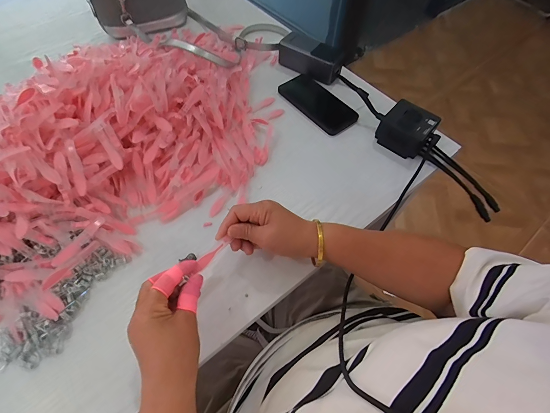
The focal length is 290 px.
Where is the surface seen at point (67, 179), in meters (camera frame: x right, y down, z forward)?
(-0.287, -0.038, 0.408)

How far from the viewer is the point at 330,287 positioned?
1.751 ft

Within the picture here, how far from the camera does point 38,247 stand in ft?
1.305

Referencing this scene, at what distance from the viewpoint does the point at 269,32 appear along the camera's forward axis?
2.268 ft

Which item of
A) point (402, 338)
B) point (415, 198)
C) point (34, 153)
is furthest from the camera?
point (415, 198)

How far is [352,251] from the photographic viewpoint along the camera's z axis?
363 mm

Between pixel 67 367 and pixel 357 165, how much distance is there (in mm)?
493

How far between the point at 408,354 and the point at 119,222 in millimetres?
395

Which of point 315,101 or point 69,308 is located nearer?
point 69,308

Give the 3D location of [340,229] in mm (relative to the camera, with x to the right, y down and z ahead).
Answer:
(84, 29, 376)

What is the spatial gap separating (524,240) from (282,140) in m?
1.513

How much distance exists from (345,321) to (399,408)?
163 mm

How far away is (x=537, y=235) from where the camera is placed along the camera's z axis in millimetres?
1417

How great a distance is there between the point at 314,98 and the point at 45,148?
45.3 centimetres

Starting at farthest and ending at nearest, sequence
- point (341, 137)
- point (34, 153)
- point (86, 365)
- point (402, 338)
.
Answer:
point (341, 137), point (34, 153), point (86, 365), point (402, 338)

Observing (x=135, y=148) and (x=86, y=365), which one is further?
(x=135, y=148)

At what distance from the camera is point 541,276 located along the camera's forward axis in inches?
10.49

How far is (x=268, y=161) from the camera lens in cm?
50.3

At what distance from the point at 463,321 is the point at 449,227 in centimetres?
136.3

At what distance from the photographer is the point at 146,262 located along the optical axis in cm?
41.0

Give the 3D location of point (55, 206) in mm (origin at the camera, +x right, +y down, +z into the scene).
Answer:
(-296, 0, 399)

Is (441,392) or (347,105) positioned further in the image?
(347,105)

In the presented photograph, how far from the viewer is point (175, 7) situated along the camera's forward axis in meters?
0.690
